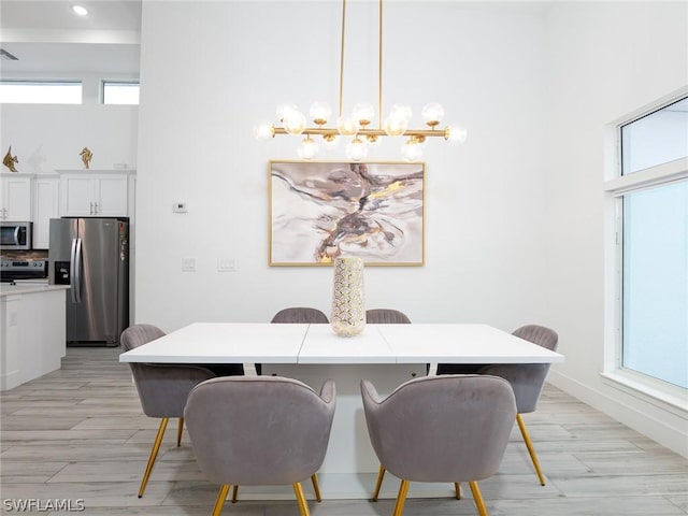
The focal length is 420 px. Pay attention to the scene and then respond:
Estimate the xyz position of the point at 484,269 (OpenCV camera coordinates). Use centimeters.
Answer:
(137, 11, 413)

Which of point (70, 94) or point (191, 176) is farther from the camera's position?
point (70, 94)

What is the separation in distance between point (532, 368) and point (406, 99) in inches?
117

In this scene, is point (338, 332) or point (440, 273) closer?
point (338, 332)

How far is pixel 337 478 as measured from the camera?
209 cm

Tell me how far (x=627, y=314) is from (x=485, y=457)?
2494mm

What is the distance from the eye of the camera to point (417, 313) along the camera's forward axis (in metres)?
4.11

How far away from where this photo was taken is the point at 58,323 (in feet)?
14.3

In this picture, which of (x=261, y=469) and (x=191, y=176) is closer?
(x=261, y=469)

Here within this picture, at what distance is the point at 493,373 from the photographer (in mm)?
2025

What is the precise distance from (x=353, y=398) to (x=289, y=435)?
750 mm

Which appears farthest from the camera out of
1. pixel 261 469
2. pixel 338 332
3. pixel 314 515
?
pixel 338 332

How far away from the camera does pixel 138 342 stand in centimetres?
223

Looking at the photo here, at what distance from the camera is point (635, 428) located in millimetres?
2879

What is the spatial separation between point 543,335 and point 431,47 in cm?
308

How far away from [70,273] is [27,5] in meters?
3.02

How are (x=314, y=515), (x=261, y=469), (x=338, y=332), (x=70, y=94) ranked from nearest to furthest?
(x=261, y=469) < (x=314, y=515) < (x=338, y=332) < (x=70, y=94)

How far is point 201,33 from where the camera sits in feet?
13.4

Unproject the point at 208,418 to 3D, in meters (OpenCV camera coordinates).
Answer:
(-0.43, 0.51, 1.35)

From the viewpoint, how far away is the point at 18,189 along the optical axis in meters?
5.76

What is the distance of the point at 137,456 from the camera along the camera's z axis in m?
2.49

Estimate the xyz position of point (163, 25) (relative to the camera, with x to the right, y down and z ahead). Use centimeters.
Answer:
(-173, -223, 407)

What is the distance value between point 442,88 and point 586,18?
1271 millimetres
